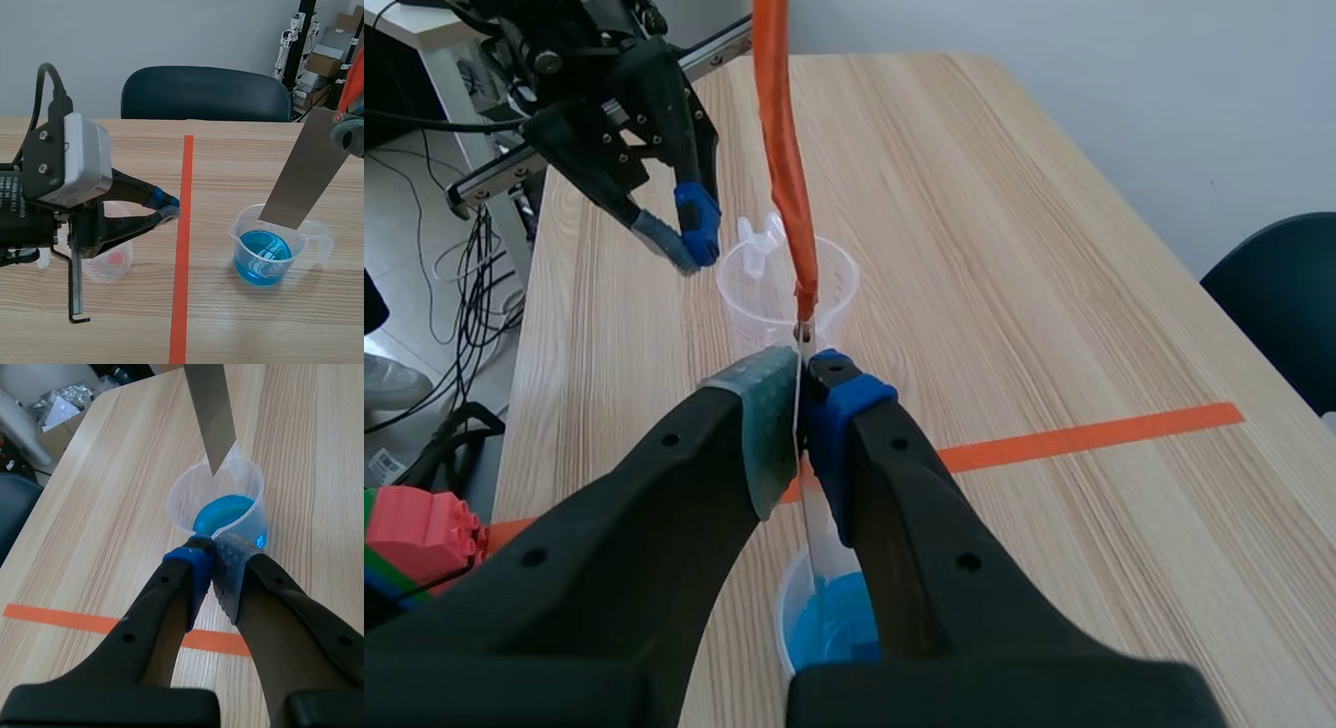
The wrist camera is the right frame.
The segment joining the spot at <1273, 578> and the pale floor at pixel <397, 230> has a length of 1970 mm.
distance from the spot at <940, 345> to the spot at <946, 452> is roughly 101 mm
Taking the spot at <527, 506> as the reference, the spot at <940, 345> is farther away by 114 mm.
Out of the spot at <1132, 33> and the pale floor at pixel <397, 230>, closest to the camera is the spot at <1132, 33>.
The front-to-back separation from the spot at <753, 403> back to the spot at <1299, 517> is 299 mm.
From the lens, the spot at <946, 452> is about 418 mm away.
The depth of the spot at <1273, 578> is 373 mm.
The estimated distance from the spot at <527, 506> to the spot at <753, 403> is 337 mm.
